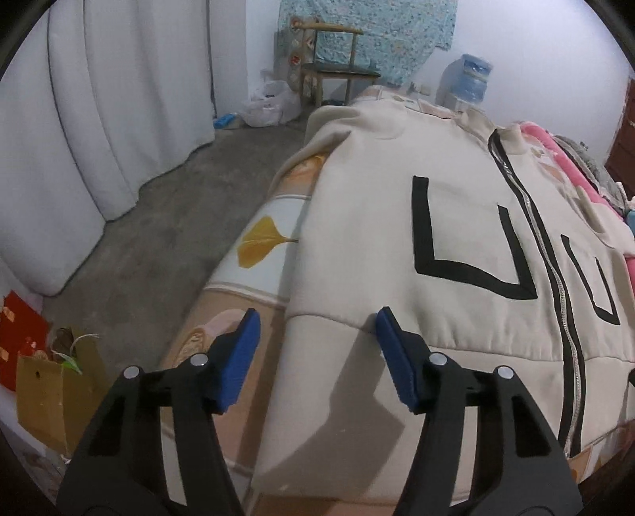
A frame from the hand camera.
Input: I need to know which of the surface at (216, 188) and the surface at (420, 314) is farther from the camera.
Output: the surface at (216, 188)
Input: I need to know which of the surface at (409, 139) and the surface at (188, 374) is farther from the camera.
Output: the surface at (409, 139)
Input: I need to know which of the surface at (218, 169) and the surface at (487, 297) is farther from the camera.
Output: the surface at (218, 169)
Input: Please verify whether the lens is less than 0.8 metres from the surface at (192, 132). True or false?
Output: false
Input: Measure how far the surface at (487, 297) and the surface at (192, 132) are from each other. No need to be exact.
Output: 1.57 metres
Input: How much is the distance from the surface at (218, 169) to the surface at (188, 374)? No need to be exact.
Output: 1.20 metres
